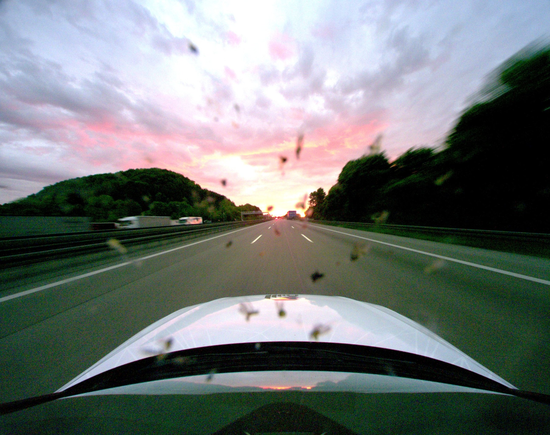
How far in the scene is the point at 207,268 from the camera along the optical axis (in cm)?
663

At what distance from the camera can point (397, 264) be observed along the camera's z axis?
259 inches

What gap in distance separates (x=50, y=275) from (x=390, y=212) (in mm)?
28065

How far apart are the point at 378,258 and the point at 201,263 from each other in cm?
649

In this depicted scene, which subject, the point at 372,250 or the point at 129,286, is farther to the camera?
the point at 372,250

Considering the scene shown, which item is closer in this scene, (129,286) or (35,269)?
(129,286)

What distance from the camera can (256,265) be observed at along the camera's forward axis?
6.95m

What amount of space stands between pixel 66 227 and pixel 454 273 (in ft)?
150

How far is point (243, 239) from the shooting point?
16.3 meters

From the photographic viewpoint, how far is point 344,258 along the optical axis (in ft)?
25.2

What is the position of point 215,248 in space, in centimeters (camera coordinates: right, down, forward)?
(-350, 177, 1137)

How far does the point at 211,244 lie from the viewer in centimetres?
1340

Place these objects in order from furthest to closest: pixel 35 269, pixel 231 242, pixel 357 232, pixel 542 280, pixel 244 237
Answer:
1. pixel 357 232
2. pixel 244 237
3. pixel 231 242
4. pixel 35 269
5. pixel 542 280

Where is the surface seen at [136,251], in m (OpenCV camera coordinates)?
(-7.42, 1.81, 10.70)

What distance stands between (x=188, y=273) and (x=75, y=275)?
12.1 feet

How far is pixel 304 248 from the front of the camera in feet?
34.8

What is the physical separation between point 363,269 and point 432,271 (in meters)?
1.73

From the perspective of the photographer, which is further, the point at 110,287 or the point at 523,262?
the point at 523,262

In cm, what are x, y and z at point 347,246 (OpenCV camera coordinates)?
(355, 156, 1070)

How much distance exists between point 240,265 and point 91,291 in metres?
3.73

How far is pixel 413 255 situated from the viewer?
25.9 feet

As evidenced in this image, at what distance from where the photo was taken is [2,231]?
2276 cm

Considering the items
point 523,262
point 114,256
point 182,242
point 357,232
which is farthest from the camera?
point 357,232
